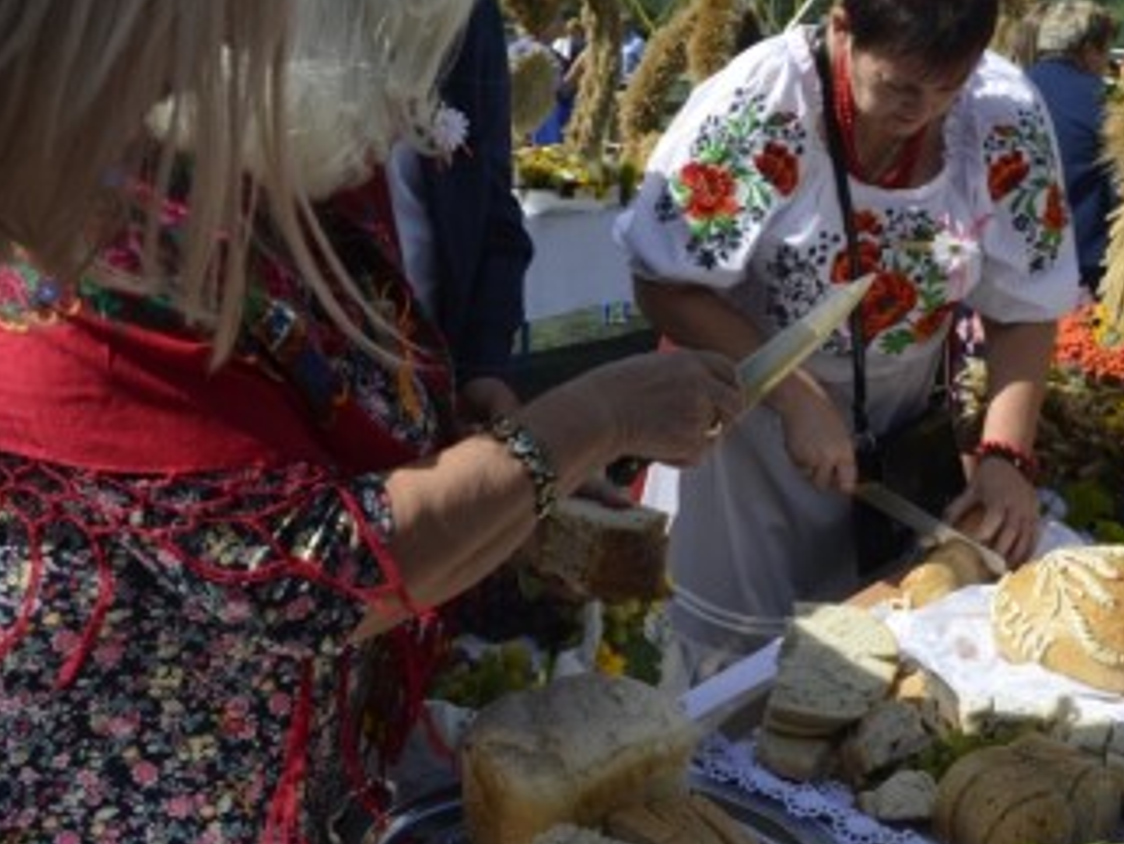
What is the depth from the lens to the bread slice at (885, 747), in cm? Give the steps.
Edge pixels: (839, 765), (926, 719)
Physical size across the view ≈ 10.2 cm
Size in the image = √((926 - 839)² + (765 - 719)²) = 98 px
Focal length ≈ 1730 px
Distance from the camera = focal length · physical size / size in the image = 1730 · 10.2 / 98 = 180.1 cm
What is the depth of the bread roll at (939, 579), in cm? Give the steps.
Edge pixels: (898, 599), (987, 564)
Physical size across the view ≈ 13.2 cm
Size in the image = √((987 - 898)² + (599 - 564)²) = 96 px
Distance from the camera = focal length · physical size / size in the image = 1730 · 13.2 / 96 = 237.9 cm
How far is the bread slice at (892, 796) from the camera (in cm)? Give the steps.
Edge pixels: (858, 796), (936, 796)
Physical size across the view ≈ 7.6 cm
Size in the image = 936 - 858 = 78 px
Distance from the camera = focal length · physical size / size in the image = 1730 · 7.6 / 78 = 168.6 cm
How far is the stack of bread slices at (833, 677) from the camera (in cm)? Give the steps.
Edge pixels: (776, 669), (898, 669)
Physical size across the view ≈ 13.6 cm
Size in the image = 898 - 776 = 122 px
Distance from the camera = focal length · physical size / size in the image = 1730 · 13.6 / 122 = 192.9 cm
